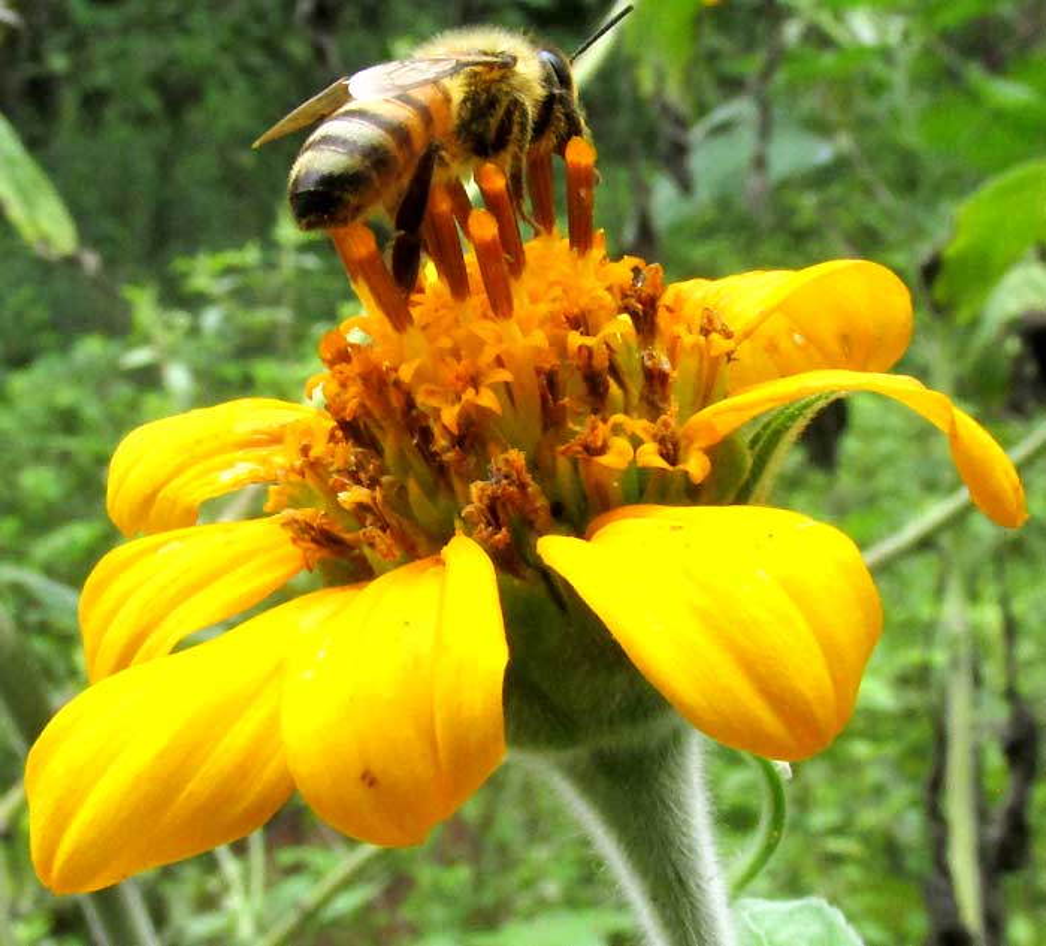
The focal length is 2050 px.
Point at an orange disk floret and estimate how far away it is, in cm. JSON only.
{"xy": [580, 193], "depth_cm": 8.7}
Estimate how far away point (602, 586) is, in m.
0.067
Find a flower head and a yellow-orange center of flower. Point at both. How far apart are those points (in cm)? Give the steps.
Flower head: pixel (475, 544), depth ≈ 7.4 cm
Yellow-orange center of flower: pixel (498, 386), depth ≈ 8.0 cm
Difference across the image ≈ 0.6 cm
Depth difference = 8.0 − 7.4 = 0.6 cm
Distance = √(difference across the image² + depth difference²) = √(0.6² + 0.6²) = 0.8 cm
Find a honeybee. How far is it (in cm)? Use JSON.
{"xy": [428, 130], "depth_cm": 8.3}
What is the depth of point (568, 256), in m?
0.086
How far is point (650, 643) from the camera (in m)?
0.065
